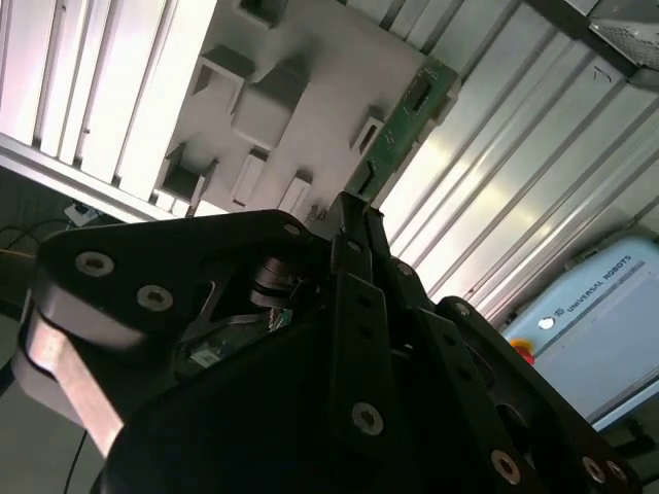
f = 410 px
**Distance of the spot at (619, 28) from the lens?**
281 millimeters

**camera to the spot at (295, 38) distance pls**
331 millimeters

**How much more distant than the spot at (252, 97) is the spot at (531, 159)?**
160 millimeters

**If I'm looking through this camera, how far away is the spot at (44, 250)?**
69 millimeters

**How much distance separates the camera from the spot at (51, 469)?**
1367 millimeters

**Is the spot at (484, 188) nearer than 900 millimeters to the camera or not? True or false?**
true

**Measure how far the spot at (51, 469) and the spot at (619, 28) are from each other.**
1820 millimeters

